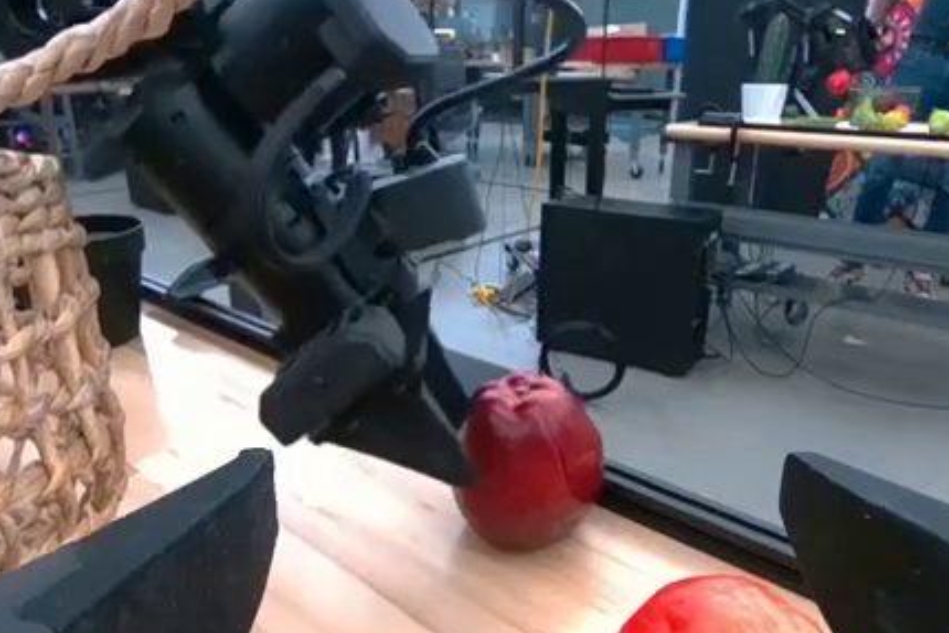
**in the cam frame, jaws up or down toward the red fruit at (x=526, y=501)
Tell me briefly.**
Down.

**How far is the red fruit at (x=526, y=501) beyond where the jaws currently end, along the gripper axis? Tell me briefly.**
That'd be 19.7 centimeters.

